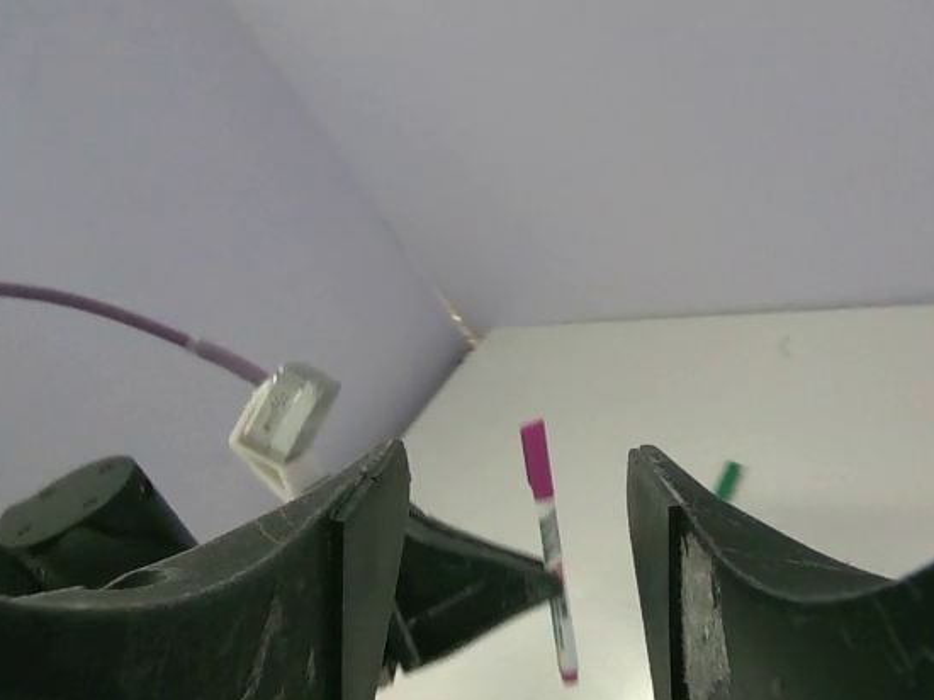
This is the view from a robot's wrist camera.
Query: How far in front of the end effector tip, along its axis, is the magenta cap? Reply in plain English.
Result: 11.4 cm in the pointing direction.
